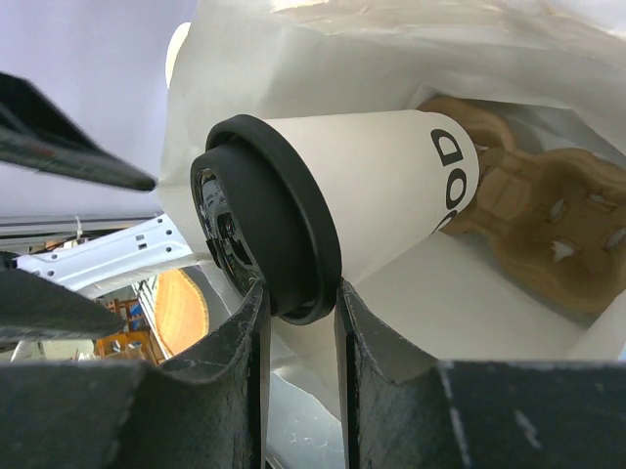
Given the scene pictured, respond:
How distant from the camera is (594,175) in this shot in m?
0.259

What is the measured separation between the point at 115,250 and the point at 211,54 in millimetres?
270

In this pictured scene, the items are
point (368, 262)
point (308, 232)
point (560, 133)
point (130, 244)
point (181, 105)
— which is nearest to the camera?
point (308, 232)

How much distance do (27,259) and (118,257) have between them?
8.8cm

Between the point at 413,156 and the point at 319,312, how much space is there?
0.264 feet

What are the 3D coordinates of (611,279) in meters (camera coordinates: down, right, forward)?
(0.031, 0.206, 0.260)

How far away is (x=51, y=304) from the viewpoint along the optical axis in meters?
0.142

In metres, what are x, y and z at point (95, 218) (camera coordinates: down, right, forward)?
(-0.031, -0.396, 0.697)

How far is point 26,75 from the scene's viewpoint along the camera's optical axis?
497 mm

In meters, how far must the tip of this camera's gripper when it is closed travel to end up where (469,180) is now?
0.110

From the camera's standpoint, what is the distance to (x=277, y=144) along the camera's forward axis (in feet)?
0.426

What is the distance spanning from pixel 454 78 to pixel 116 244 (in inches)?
13.55

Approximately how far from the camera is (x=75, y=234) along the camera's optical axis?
2.177 feet

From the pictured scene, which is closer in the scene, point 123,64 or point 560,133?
point 560,133

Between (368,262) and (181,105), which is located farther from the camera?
(181,105)

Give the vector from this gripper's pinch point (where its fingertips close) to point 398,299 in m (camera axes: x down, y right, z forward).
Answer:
(0.028, 0.068, 0.139)

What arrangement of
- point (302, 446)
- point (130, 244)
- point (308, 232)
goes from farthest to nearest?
point (302, 446)
point (130, 244)
point (308, 232)

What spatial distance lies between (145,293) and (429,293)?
0.807 metres

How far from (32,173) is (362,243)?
63.6 centimetres

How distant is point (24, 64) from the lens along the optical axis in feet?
1.607

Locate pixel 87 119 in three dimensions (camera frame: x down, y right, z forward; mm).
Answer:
(-178, -343, 582)

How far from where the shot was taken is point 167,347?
813mm

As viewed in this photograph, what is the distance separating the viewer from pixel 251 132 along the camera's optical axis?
0.131 metres

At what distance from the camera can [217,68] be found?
193 mm

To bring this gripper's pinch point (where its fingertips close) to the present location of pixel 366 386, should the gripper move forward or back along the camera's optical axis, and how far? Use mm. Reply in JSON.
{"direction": "back", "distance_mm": 82}

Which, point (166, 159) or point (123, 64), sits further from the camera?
point (123, 64)

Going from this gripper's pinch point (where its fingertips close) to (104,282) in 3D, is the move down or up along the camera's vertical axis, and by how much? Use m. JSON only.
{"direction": "down", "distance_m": 0.028}
